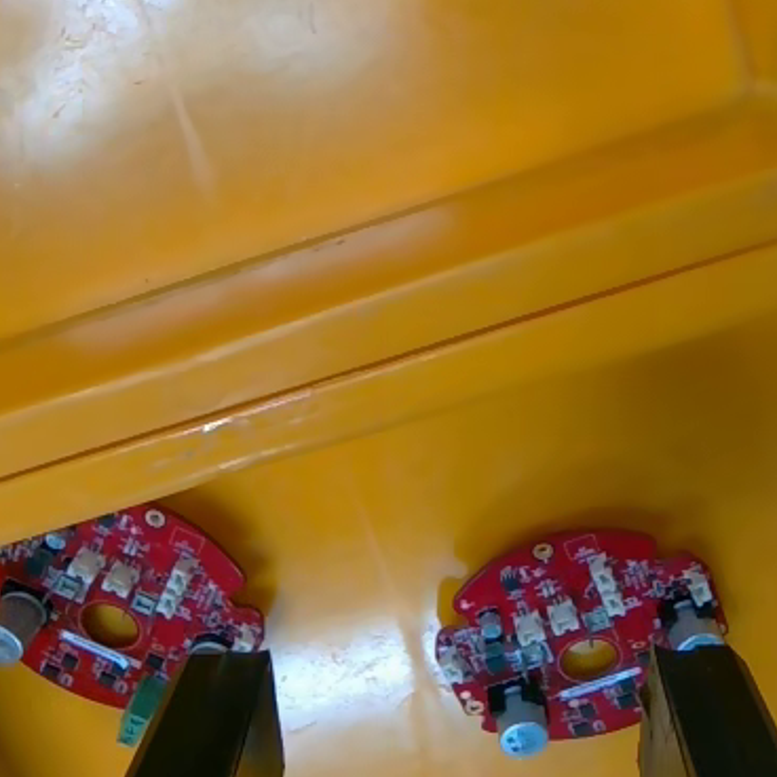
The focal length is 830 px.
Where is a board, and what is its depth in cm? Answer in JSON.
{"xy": [577, 630], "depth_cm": 26.0}
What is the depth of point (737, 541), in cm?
26.7
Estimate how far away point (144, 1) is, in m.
0.22
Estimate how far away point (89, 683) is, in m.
0.28
